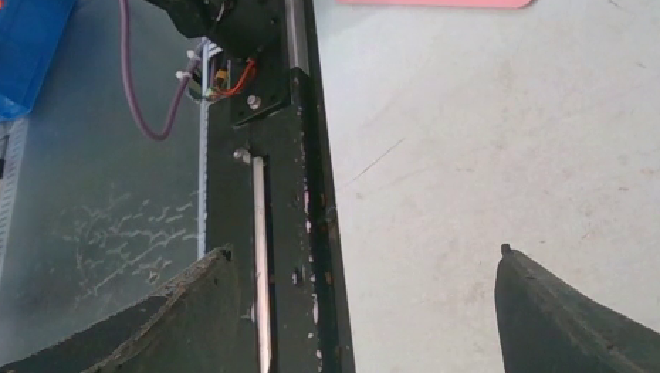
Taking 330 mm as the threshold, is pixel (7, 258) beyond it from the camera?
Yes.
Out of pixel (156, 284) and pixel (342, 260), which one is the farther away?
Pixel (156, 284).
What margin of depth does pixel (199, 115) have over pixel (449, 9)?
About 139 mm.
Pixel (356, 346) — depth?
About 463 mm.
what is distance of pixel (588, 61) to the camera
About 439 mm.
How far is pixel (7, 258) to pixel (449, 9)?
About 618 mm.
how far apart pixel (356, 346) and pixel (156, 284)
About 241 mm.
